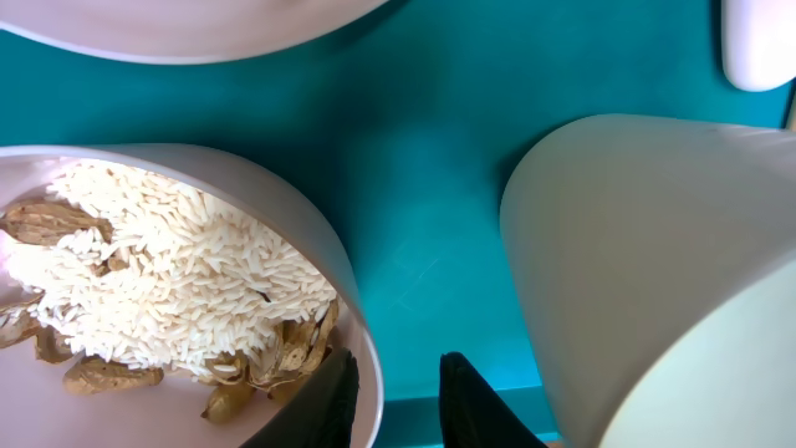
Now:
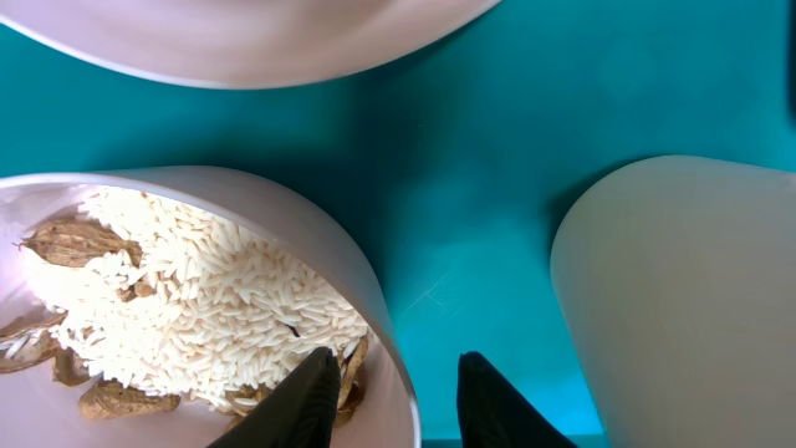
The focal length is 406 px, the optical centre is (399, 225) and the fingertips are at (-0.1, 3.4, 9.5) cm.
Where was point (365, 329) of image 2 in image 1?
[334, 293]
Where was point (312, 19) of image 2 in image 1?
out of view
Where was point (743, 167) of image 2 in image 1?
[672, 121]
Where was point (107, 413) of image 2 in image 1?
[92, 388]
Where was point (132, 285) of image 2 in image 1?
[105, 260]
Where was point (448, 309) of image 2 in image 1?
[413, 272]
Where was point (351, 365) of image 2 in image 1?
[323, 328]
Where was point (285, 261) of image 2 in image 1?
[251, 230]
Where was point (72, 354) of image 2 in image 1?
[53, 331]
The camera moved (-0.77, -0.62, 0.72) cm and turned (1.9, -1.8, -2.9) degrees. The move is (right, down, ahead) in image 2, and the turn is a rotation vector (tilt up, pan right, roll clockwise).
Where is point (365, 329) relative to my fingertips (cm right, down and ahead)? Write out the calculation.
In image 1: (334, 293)
Lens distortion: small
Corrected for the turn = (334, 293) rotated by (-1.9, 1.8, 2.9) degrees = (343, 303)
Disparity in y = 303 - 329 = -26 px
Pixels from centre = 303 - 225 = 78 px
Depth = (focal length * move down - pixels from centre * move ahead) / disparity = (406 * (-0.62) - 78 * 0.72) / (-26) = (-251.72 - 56.16) / (-26) = -307.88 / (-26) = 11.8 cm
Right of the camera = (x - centre x) * depth / focal length = (365 - 399) * 11.8 / 406 = -1.0 cm
Down from the camera = (y - centre y) * depth / focal length = (329 - 225) * 11.8 / 406 = 3.0 cm
From the fingertips = (right, down, depth) - fingertips = (-1.0, 3.0, 11.8) - (-0.1, 3.4, 9.5) = (-0.9, -0.4, 2.3) cm
Between the fingers? no
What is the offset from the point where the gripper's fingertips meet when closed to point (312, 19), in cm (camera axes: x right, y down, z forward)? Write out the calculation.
In image 1: out of view, so can't triangulate
Depth by eye: about 8.7 cm
Right of the camera = (x - centre x) * depth / focal length = (312 - 399) * 8.7 / 406 = -1.9 cm
Down from the camera = (y - centre y) * depth / focal length = (19 - 225) * 8.7 / 406 = -4.4 cm
From the fingertips = (right, down, depth) - fingertips = (-1.9, -4.4, 8.7) - (-0.1, 3.4, 9.5) = (-1.8, -7.8, -0.8) cm
Between the fingers? no
